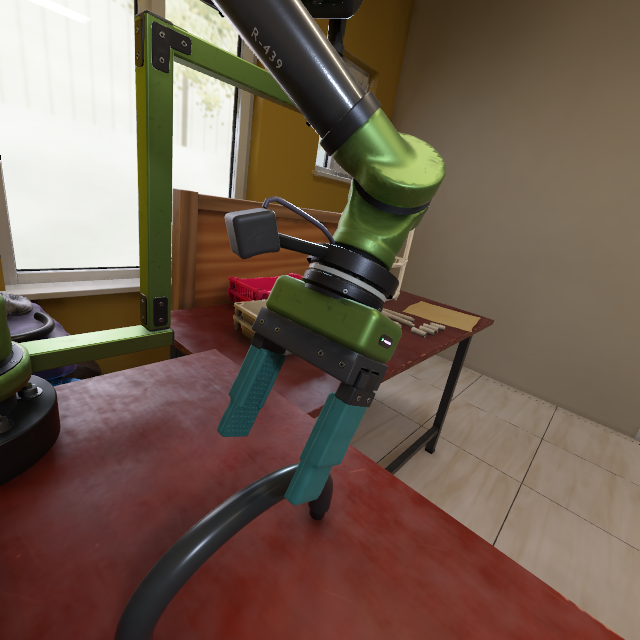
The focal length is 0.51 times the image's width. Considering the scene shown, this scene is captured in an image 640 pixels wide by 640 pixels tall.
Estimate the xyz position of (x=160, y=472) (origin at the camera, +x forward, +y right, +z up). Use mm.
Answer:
(367, -174, -166)

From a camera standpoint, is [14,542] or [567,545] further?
[567,545]

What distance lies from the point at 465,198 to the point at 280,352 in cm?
265.9

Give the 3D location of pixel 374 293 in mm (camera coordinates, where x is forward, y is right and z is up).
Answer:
(227, 37, 18)

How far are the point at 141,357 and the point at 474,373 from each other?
2.32 metres

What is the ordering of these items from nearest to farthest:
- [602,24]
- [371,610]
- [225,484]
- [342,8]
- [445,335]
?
[371,610], [225,484], [342,8], [445,335], [602,24]

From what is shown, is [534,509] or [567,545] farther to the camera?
[534,509]

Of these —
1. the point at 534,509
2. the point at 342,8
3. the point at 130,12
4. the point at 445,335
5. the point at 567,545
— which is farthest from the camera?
the point at 130,12

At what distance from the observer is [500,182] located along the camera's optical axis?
7.679 ft

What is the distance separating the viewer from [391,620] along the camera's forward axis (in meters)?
0.27

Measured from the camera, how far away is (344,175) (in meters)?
2.74

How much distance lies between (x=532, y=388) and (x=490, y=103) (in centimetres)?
200.5

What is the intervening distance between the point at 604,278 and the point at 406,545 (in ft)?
7.95

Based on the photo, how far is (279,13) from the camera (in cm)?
19.5

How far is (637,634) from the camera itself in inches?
39.41

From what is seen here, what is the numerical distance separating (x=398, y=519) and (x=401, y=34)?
3285mm

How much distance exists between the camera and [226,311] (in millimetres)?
1014

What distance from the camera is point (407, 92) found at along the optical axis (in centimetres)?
268.1

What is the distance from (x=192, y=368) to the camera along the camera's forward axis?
580 mm

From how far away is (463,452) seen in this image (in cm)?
167.6

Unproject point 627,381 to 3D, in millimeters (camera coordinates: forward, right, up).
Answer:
(2044, 1868, -374)

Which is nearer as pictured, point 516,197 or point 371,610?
point 371,610

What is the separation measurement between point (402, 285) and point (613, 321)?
143.1cm
